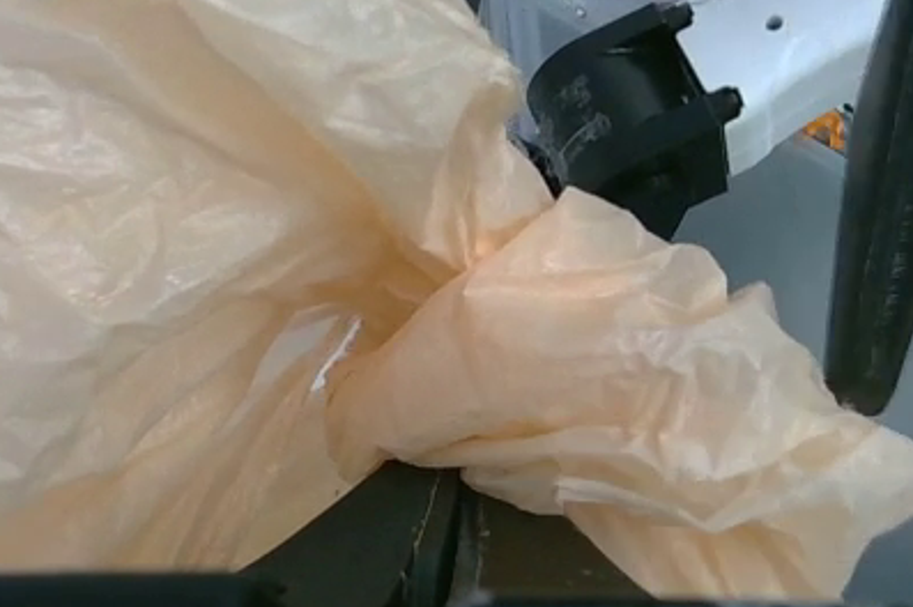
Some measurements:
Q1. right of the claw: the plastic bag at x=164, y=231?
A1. no

